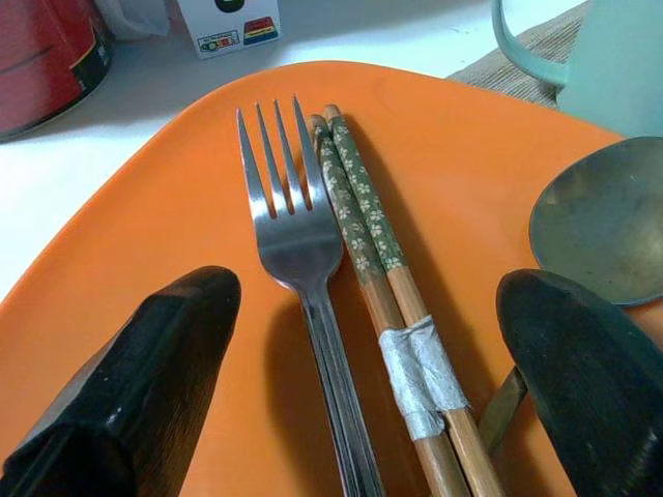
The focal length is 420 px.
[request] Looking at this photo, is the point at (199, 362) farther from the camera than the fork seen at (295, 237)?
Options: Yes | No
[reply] No
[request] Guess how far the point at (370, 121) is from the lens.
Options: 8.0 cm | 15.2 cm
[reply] 15.2 cm
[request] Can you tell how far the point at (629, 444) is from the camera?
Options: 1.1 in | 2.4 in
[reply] 2.4 in
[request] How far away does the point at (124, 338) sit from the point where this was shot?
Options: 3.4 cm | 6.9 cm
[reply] 6.9 cm
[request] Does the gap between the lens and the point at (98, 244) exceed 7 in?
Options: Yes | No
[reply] No
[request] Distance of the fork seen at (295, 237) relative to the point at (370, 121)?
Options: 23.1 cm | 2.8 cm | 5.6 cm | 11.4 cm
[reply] 5.6 cm
